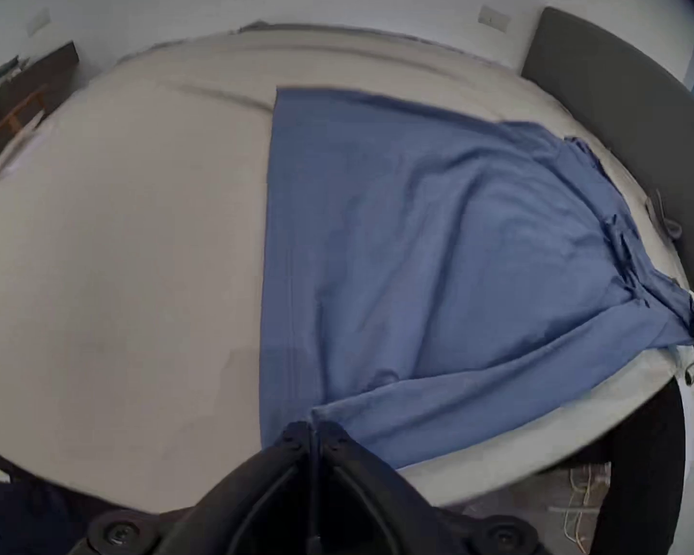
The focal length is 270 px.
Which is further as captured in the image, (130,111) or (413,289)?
(130,111)

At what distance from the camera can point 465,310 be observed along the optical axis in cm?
20.9

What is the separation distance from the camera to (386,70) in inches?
17.97

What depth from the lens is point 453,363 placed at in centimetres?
18.9

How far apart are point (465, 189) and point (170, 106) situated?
1.443 ft

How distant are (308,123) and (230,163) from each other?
0.356 ft

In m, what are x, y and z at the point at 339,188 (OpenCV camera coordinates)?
(-0.005, -0.082, 0.246)

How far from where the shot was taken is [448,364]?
189mm

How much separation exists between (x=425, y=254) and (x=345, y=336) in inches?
3.82

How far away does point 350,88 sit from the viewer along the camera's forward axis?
0.366 m

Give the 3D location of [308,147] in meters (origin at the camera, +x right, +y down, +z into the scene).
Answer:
(-0.036, -0.136, 0.263)

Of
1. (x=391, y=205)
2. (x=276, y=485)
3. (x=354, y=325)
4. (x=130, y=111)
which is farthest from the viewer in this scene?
(x=130, y=111)

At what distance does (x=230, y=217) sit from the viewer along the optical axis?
0.206 meters

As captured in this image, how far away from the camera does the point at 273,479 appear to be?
62mm

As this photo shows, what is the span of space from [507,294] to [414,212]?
113 millimetres

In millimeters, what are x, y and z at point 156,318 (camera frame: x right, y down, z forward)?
(-128, 25, 153)

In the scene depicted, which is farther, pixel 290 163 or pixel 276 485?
pixel 290 163

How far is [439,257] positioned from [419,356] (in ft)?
0.281

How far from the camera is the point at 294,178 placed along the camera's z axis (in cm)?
23.9

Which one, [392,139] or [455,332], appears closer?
[455,332]

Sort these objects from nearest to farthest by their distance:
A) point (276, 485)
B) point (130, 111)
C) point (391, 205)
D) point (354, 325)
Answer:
point (276, 485) → point (354, 325) → point (391, 205) → point (130, 111)

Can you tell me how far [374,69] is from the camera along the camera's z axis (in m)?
0.450

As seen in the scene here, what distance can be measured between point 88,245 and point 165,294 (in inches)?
4.78
